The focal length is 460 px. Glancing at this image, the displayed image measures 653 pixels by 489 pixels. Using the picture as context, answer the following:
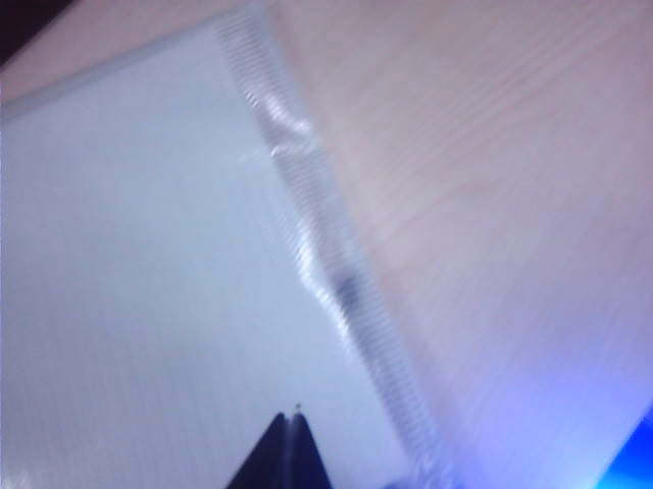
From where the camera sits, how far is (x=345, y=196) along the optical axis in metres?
0.20

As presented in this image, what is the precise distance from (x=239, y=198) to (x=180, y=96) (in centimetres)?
6.0

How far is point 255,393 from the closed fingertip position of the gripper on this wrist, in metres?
0.09

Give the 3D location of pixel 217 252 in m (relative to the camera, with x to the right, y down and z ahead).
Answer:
(-0.050, 0.003, 0.198)

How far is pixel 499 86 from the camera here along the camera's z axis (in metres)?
0.21

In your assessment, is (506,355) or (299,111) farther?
(299,111)

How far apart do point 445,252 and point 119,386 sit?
0.470 feet

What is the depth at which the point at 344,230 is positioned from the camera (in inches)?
7.75

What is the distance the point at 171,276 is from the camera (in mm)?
197

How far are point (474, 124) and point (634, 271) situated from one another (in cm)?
8.8

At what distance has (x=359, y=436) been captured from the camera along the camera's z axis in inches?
6.94

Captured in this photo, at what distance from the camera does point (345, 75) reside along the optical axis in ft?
0.71

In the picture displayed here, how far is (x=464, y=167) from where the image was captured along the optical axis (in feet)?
0.66

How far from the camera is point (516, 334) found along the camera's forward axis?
0.602 feet

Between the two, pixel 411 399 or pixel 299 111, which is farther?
pixel 299 111

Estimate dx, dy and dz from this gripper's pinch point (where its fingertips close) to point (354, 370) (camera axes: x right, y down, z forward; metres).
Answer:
(0.017, 0.011, 0.087)

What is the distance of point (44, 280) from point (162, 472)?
9.6 cm

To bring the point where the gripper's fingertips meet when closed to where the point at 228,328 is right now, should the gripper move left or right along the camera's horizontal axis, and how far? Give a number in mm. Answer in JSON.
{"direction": "left", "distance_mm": 35}

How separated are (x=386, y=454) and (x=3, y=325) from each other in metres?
0.17

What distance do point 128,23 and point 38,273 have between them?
128 mm

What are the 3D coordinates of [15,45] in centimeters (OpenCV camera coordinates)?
(-15.6, -9.8, 22.6)

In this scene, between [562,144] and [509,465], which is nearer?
[509,465]

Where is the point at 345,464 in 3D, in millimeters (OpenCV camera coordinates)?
(4, 82, 174)

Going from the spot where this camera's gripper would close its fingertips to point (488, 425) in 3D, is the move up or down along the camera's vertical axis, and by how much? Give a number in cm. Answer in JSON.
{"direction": "down", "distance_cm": 3.0}

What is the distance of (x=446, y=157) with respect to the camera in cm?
20.3
